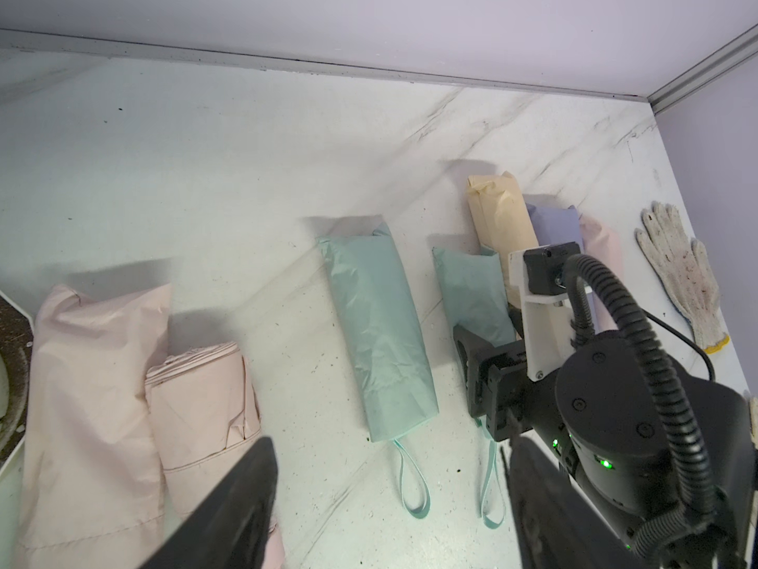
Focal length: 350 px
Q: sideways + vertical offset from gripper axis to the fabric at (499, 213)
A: Move the gripper 10.9 centimetres right and 4.5 centimetres down.
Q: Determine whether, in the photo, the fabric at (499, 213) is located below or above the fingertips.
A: The fabric at (499, 213) appears above the fingertips in the photo.
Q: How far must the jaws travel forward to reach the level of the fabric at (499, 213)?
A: 30.0 centimetres.
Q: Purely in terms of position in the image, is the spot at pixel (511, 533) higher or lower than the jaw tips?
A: The spot at pixel (511, 533) is lower in the image.
